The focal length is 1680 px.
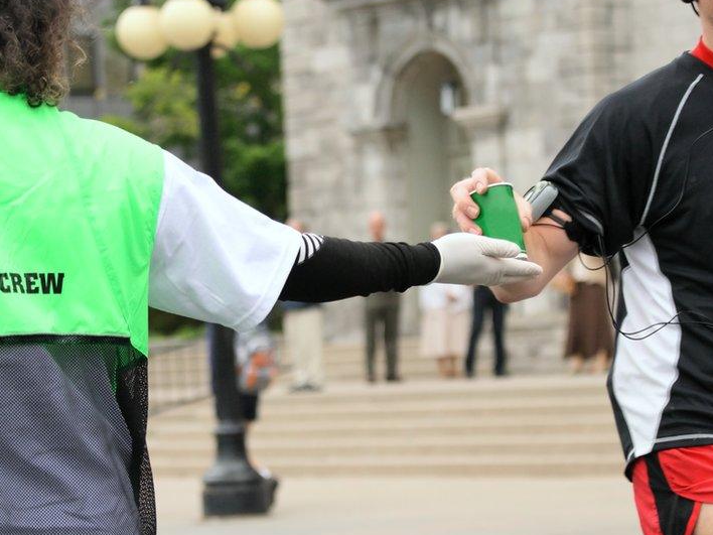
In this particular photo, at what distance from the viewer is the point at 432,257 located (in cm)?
343

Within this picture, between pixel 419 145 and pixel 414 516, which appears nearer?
pixel 414 516

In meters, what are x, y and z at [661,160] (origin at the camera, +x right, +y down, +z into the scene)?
(0.74, -0.26, 4.08)

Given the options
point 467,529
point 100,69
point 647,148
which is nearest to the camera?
point 647,148

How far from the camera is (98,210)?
9.60ft

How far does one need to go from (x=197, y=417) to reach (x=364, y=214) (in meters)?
5.05

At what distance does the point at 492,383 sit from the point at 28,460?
15420 mm

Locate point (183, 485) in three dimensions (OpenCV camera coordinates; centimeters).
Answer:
(-171, 215, 1658)

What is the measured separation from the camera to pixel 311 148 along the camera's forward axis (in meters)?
24.1

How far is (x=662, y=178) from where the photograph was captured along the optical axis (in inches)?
161

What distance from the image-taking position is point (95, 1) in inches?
160

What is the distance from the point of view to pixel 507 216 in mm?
3879

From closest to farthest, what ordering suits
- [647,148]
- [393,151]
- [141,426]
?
1. [141,426]
2. [647,148]
3. [393,151]

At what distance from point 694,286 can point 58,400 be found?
5.90ft

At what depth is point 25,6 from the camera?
9.83 ft

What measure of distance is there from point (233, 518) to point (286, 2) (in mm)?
13382

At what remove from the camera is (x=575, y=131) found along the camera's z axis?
4.31 meters

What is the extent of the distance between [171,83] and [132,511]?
118 ft

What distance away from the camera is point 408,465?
15.8 metres

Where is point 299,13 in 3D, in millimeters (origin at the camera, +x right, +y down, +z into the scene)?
(-827, -3687, 24343)

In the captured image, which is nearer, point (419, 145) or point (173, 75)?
point (419, 145)

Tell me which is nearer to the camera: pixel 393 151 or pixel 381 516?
pixel 381 516

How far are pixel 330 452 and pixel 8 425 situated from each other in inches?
555
